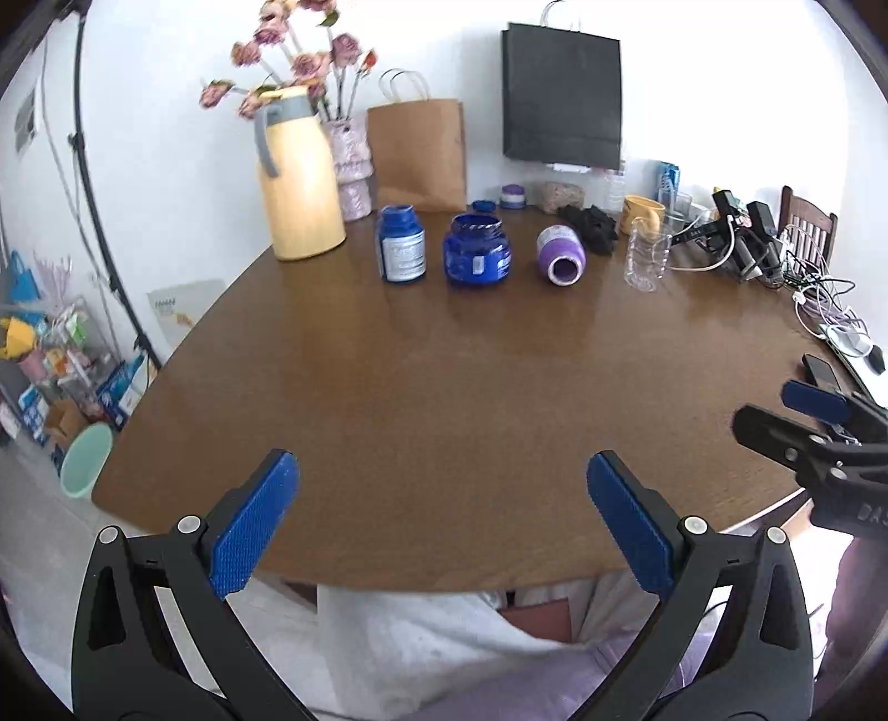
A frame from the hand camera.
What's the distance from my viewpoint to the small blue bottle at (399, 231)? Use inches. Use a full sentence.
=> The small blue bottle at (399, 231) has a depth from the camera of 16.0 inches.
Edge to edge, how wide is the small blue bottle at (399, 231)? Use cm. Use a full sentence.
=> For the small blue bottle at (399, 231), the width is 6.2 centimeters.
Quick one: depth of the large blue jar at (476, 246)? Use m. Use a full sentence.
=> The large blue jar at (476, 246) has a depth from the camera of 0.395 meters.
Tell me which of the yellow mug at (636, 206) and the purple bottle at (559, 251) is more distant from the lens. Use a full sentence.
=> From the camera's viewpoint, the farther of the yellow mug at (636, 206) and the purple bottle at (559, 251) is the yellow mug.
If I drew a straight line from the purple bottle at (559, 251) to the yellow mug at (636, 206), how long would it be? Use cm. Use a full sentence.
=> A string stretched from the purple bottle at (559, 251) to the yellow mug at (636, 206) would measure 34.1 centimeters.
